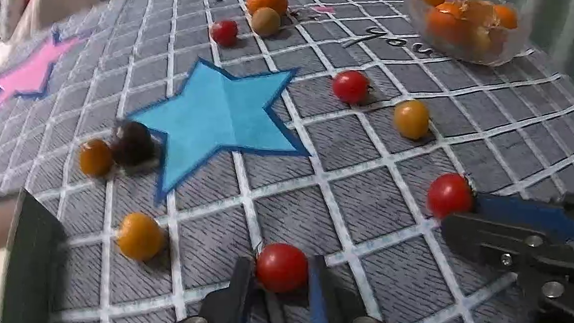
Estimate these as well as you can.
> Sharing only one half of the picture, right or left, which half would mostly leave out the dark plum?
Right.
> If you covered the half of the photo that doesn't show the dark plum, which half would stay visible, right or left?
Left.
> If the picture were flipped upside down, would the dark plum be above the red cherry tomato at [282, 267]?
No.
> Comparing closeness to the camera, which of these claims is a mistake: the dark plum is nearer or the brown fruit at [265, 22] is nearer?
The brown fruit is nearer.
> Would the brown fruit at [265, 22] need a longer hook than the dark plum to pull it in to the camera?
Yes.
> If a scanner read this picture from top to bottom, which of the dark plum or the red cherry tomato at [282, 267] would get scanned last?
The red cherry tomato.
